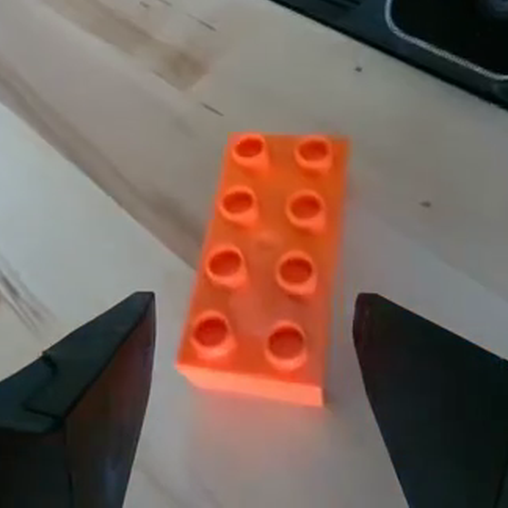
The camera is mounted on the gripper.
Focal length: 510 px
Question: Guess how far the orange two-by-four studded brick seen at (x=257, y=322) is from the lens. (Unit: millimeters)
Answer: 110 millimeters

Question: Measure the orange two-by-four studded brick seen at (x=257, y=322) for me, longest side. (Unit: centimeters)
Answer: 6.5 centimeters

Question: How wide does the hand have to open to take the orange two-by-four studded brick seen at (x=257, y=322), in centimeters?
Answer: 3.0 centimeters

